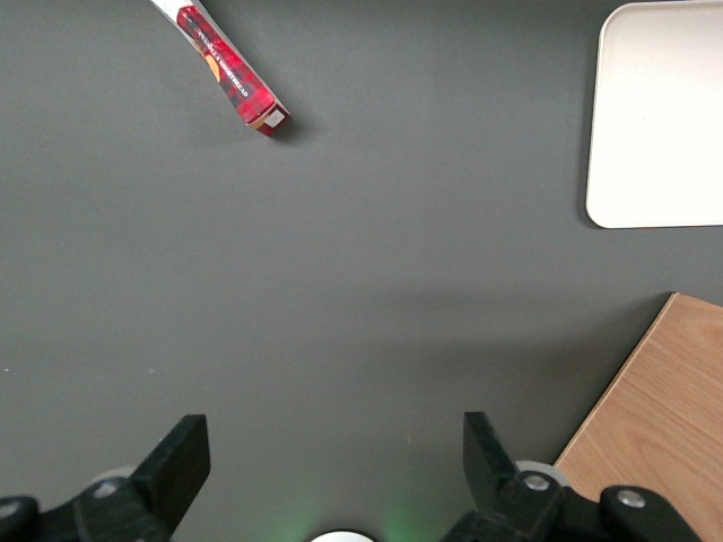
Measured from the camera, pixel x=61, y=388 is 0.639 m away.
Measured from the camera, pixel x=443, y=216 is 0.576 m away.
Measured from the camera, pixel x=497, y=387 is 0.630 m away.
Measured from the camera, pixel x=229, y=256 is 0.592 m away.
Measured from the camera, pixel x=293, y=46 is 0.532 m away.
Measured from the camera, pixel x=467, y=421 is 0.140 m away.
